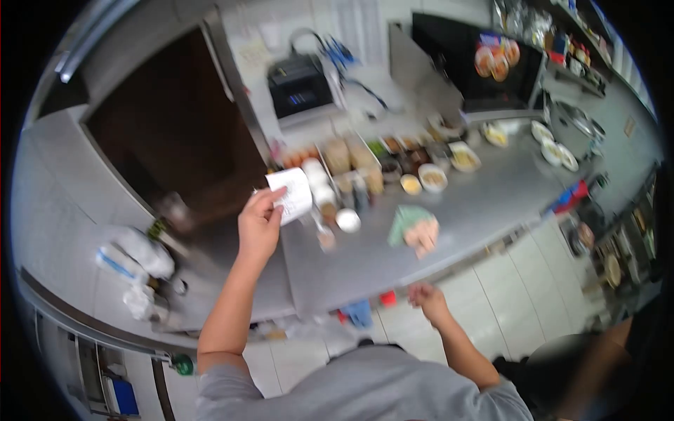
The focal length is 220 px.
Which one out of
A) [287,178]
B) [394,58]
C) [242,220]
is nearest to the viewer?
[242,220]

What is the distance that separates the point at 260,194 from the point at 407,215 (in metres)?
0.538

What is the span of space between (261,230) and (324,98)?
37.6 cm

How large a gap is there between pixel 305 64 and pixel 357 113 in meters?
0.410

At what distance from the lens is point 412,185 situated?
2.625 ft

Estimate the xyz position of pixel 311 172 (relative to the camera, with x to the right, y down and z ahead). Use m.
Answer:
(-0.111, -0.171, 0.837)

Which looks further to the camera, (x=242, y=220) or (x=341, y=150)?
(x=341, y=150)

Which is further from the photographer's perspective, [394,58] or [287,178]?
[394,58]

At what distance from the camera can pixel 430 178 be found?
0.785 metres

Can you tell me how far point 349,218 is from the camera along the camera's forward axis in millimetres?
747

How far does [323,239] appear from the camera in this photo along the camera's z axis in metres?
0.719

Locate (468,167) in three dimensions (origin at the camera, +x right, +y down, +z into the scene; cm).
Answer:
(57.1, -21.4, 81.8)

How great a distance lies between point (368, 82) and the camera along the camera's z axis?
706 millimetres

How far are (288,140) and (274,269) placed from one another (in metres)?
0.494

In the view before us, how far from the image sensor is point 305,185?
0.396m

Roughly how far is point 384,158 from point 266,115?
47.7cm

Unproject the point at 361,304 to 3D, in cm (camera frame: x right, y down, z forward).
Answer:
(7.1, 29.6, 67.4)

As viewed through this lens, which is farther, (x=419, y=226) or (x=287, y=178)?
(x=419, y=226)

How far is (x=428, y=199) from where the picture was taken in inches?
31.53

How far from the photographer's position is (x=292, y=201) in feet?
1.260

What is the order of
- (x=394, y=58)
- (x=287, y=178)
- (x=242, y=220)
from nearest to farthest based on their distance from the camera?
(x=242, y=220)
(x=287, y=178)
(x=394, y=58)

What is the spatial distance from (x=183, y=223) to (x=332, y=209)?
77.4 cm

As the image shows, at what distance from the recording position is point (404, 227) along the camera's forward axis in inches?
27.74
